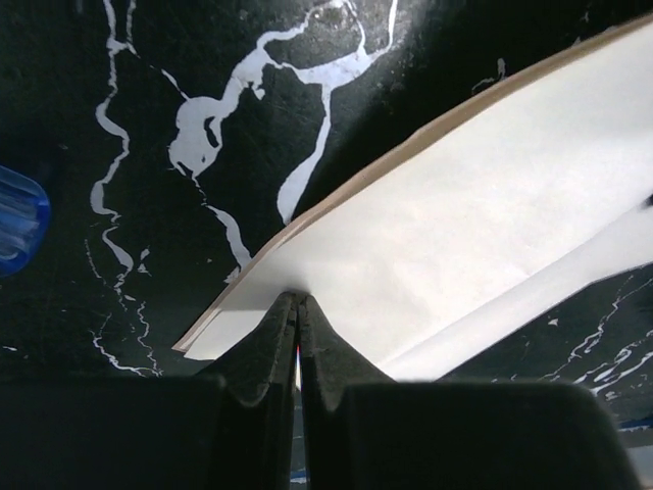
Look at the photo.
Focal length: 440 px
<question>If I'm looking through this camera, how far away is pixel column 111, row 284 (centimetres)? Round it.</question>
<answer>13 cm</answer>
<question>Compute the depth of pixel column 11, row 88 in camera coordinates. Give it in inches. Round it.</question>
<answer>3 in</answer>
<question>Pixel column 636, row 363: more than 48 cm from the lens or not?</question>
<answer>no</answer>
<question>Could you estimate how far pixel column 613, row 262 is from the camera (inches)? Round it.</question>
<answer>7 in</answer>
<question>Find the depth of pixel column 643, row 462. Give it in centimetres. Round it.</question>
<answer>50 cm</answer>
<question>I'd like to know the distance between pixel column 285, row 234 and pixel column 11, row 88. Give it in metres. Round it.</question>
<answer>0.07 m</answer>
